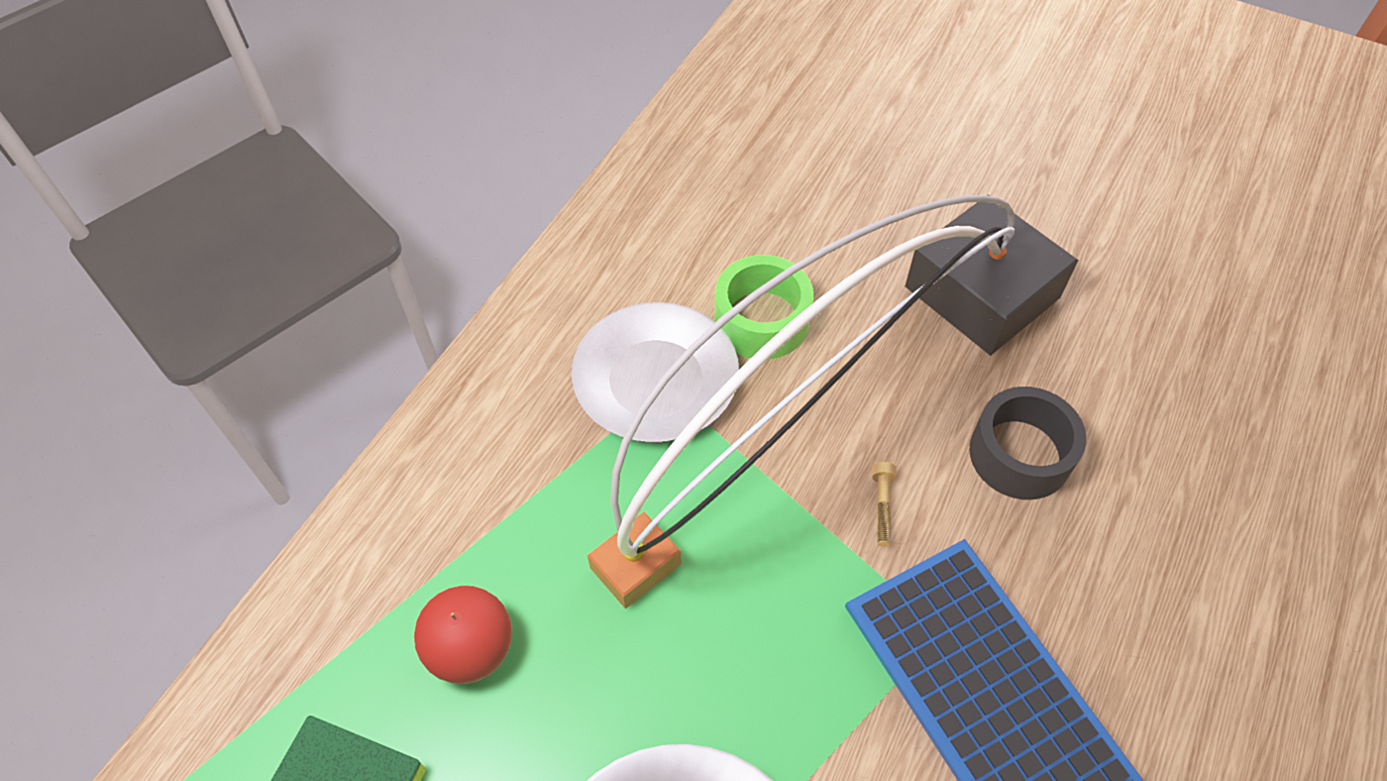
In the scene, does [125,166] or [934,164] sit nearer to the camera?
[934,164]

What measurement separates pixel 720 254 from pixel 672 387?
187 mm

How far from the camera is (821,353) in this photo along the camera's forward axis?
1083 millimetres

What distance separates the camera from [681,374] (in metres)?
1.063

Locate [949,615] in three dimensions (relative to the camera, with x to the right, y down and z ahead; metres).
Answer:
(0.225, 0.198, 0.910)

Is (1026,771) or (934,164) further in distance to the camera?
(934,164)

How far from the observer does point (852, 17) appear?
1373 millimetres

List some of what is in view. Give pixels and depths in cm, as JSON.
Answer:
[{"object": "bolt", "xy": [884, 481], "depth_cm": 98.3}]

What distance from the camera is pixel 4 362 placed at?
2.210 m

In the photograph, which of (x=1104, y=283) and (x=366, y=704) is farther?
(x=1104, y=283)

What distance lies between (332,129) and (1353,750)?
8.020 ft

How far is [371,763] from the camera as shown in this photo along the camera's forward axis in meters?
0.834

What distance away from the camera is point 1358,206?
1191mm

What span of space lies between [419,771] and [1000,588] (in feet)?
1.711

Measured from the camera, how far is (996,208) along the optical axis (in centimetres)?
109.8

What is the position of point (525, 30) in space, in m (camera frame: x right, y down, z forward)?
(-0.452, -0.969, 2.785)

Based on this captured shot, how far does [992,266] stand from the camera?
105.6 centimetres

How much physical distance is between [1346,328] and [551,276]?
2.798ft
